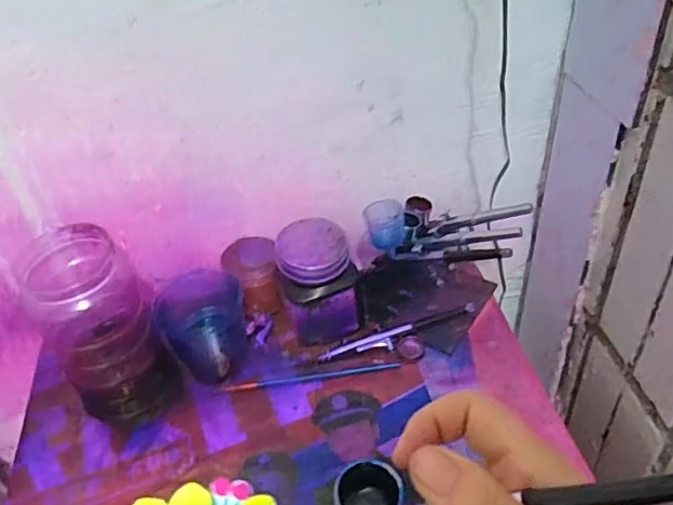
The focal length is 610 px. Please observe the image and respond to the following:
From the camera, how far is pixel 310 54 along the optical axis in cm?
50.8

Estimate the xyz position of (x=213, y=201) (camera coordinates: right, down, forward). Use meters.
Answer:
(-0.115, -0.048, 0.571)

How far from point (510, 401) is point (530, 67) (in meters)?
0.295

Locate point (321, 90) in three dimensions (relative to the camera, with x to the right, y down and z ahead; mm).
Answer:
(-12, -139, 524)

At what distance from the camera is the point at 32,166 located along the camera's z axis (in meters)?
0.510

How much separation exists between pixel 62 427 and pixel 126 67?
30.9cm

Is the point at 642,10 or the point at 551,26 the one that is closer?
the point at 642,10

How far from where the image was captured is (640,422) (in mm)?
535

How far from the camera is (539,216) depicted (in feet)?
2.113

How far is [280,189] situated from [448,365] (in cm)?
22.2

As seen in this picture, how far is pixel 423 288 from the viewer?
0.602 meters

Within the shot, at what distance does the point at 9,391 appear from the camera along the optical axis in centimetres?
68.6

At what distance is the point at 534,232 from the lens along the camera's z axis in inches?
26.04

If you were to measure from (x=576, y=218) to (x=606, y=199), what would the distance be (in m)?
0.037

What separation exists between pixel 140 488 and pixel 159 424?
0.061 meters

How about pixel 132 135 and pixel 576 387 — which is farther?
pixel 576 387

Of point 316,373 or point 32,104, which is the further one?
point 316,373

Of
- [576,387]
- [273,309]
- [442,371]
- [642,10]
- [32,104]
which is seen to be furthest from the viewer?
[576,387]

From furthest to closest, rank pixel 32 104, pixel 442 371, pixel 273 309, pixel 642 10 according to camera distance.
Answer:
pixel 273 309 > pixel 442 371 > pixel 32 104 > pixel 642 10

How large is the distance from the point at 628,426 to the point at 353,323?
0.267 meters

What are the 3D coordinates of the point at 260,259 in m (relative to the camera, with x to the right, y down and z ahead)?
(-0.070, 0.006, 0.561)

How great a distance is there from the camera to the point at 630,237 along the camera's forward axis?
0.500 m

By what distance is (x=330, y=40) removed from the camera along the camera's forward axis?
1.656 ft
